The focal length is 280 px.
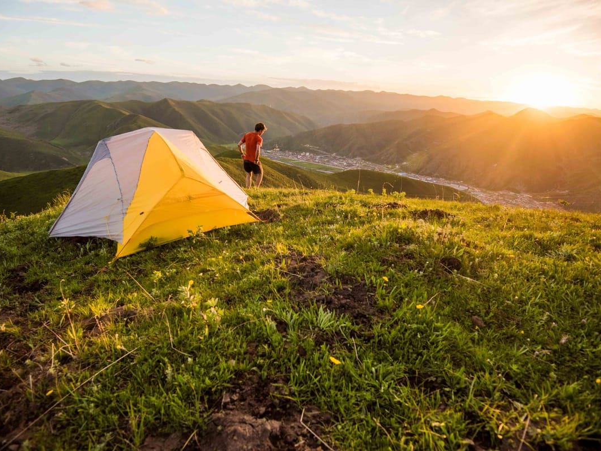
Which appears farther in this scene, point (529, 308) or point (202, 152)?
point (202, 152)

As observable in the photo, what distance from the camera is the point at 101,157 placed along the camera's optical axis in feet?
28.1

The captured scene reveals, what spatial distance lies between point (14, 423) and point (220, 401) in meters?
1.84

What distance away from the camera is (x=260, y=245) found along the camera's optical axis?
630cm

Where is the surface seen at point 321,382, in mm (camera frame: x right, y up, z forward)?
(212, -1631, 2984)

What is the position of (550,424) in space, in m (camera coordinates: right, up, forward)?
(2.13, -1.70, 2.56)

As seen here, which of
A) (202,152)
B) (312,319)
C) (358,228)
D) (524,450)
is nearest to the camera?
(524,450)

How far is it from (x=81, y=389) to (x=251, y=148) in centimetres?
1180

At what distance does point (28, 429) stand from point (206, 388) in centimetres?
154

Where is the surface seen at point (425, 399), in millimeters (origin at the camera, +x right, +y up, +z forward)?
(1209, -1692, 2841)

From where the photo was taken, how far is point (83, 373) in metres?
2.94

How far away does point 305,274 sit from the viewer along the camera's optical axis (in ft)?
15.8

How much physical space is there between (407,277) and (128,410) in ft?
13.0

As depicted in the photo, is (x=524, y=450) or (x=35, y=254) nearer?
(x=524, y=450)

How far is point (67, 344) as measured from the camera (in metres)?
3.33

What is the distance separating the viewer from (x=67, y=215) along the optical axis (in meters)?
7.97

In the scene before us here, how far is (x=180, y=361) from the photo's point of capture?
10.2ft

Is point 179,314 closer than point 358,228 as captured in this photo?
Yes

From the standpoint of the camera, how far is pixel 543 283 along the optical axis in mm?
4513

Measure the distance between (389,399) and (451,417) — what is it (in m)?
0.53

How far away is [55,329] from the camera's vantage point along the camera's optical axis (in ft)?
12.2

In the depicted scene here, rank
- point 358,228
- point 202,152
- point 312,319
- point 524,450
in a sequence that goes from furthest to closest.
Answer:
point 202,152 > point 358,228 > point 312,319 > point 524,450

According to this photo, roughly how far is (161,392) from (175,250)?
420cm
